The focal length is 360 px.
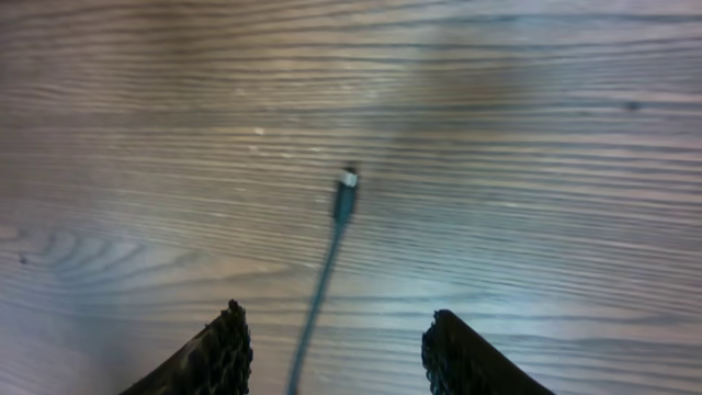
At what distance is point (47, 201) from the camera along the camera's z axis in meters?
0.271

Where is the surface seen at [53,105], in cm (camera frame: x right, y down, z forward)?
(-19.7, -6.0, 23.6)

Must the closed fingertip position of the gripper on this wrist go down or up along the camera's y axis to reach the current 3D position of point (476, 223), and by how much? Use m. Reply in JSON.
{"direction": "up", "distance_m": 0.022}

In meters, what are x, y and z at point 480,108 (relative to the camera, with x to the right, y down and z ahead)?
(0.057, -0.037, 0.151)

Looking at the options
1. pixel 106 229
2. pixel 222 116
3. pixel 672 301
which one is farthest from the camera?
pixel 106 229

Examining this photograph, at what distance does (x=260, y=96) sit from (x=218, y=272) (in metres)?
0.120

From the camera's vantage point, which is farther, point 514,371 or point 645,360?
point 645,360

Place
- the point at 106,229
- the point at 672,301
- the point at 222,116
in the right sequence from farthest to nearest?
the point at 106,229, the point at 222,116, the point at 672,301

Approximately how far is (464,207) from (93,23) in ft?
0.756

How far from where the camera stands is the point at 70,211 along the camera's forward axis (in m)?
0.265

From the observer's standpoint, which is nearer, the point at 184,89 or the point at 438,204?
the point at 438,204

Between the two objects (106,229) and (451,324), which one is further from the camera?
(106,229)

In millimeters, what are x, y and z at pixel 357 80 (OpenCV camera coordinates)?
(4, -53, 164)

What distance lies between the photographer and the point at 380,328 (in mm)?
204

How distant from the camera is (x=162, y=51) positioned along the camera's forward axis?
194mm

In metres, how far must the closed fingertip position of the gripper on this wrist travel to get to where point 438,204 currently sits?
0.092

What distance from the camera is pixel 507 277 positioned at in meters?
0.170

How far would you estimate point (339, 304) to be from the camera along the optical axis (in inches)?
8.20

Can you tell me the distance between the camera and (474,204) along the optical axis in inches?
6.47

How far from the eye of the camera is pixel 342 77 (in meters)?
0.166

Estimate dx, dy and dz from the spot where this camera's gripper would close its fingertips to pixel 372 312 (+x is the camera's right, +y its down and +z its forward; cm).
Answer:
(1.4, 3.1, 10.7)

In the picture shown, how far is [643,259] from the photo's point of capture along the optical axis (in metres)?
0.148

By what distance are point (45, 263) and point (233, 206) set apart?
0.212m

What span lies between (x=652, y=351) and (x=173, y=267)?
27.3cm

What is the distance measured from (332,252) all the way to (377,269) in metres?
0.026

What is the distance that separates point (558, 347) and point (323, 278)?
0.409 feet

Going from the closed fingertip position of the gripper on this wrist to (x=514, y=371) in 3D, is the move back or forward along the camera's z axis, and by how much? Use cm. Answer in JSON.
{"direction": "back", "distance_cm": 3.3}
